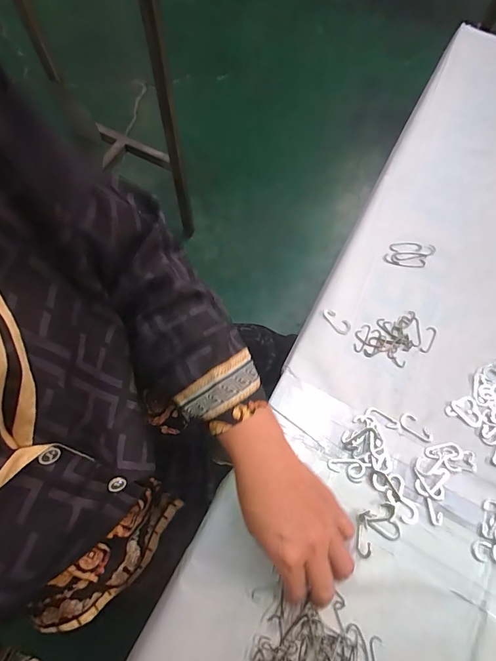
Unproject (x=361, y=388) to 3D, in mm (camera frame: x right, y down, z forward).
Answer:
(126, 64, 424)

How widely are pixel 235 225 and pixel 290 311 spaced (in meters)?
0.44

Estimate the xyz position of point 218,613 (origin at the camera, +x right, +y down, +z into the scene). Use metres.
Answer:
(-0.027, 0.253, 0.343)

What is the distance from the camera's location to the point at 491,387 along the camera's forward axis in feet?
1.41

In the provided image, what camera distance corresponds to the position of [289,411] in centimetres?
41.2

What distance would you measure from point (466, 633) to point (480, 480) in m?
0.14

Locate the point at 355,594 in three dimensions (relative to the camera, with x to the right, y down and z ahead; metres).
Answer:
(0.099, 0.243, 0.353)

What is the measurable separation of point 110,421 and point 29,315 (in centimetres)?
10.8

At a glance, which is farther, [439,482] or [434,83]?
[434,83]

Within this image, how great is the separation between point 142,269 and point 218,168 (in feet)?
4.70

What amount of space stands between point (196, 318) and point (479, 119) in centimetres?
57.2

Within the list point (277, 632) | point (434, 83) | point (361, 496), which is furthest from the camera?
point (434, 83)

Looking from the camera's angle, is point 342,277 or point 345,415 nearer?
point 345,415

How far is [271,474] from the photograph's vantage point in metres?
0.31

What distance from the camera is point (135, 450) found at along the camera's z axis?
1.037 ft

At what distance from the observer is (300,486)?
0.31m

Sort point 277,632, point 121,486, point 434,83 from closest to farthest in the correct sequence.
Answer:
1. point 121,486
2. point 277,632
3. point 434,83

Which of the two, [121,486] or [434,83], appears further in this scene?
[434,83]

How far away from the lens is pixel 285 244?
146.5 centimetres

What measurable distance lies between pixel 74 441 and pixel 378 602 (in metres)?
0.31

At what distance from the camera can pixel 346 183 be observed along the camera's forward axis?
1573 millimetres

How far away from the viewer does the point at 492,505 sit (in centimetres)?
38.4

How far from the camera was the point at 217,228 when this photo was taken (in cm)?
150.0
